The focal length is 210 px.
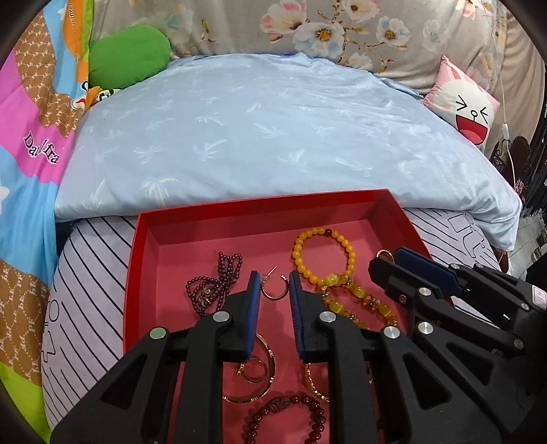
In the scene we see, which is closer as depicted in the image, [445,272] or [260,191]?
[445,272]

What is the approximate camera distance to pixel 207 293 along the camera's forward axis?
0.522 feet

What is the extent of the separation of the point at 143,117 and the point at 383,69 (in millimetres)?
1011

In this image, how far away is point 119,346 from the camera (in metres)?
0.120

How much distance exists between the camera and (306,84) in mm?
472

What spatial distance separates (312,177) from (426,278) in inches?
5.98

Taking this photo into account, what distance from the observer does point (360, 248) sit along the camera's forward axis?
20.4 cm

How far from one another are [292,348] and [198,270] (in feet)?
0.339

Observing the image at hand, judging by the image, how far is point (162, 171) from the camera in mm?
200

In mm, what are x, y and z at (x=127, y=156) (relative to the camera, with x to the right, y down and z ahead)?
(-186, -84, 212)

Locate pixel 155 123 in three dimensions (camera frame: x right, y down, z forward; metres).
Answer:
(-0.188, -0.157, 0.270)

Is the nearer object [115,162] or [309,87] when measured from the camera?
[115,162]

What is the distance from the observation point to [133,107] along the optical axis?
1.067 ft

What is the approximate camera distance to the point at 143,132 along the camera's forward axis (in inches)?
9.93

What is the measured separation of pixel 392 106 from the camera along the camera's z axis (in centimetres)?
48.4

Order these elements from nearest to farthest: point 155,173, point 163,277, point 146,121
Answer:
point 163,277, point 155,173, point 146,121

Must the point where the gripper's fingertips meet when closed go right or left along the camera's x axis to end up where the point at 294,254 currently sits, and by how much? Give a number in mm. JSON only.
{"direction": "right", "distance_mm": 19}

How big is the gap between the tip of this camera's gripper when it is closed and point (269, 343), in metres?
0.060

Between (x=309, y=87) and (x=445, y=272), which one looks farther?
(x=309, y=87)

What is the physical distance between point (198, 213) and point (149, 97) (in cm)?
40.5

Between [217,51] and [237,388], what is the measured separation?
98.5cm

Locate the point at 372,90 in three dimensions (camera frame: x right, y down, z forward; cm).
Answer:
(34.3, -45.6, 56.5)

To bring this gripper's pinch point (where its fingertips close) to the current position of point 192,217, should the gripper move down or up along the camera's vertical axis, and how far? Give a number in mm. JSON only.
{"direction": "up", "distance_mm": 39}

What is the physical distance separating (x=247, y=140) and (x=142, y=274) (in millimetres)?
195

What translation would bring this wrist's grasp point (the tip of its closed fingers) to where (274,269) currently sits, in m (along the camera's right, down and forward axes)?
(0.001, 0.007, 0.053)

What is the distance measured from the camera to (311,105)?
353mm

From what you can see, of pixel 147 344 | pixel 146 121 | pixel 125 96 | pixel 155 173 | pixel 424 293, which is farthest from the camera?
pixel 125 96
